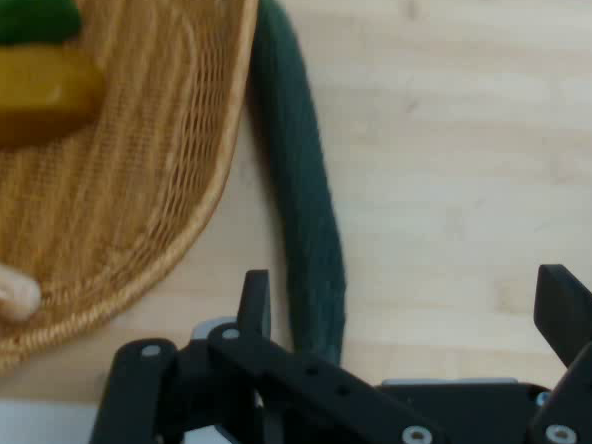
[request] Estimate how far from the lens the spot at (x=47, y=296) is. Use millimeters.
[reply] 359
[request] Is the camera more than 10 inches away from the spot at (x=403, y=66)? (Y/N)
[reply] Y
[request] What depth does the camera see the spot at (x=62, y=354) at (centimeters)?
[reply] 35.3
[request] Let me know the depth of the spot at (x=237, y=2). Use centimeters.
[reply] 40.2
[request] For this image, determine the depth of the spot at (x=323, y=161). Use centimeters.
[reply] 39.0
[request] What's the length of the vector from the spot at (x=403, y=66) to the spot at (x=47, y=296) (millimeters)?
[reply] 297
